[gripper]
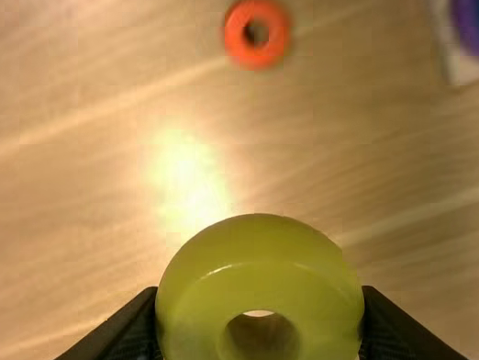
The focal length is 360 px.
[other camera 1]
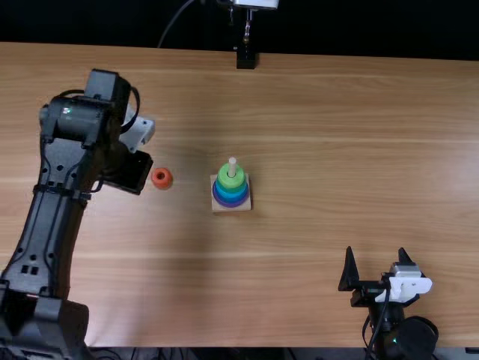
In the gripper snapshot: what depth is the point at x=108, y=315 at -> approximately 316 mm
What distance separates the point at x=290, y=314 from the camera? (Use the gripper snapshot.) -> approximately 75 mm
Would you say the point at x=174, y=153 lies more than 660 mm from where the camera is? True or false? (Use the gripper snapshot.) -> false
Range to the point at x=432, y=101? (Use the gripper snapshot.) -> approximately 254 mm
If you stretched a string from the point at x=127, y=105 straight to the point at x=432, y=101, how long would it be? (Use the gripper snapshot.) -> approximately 219 mm
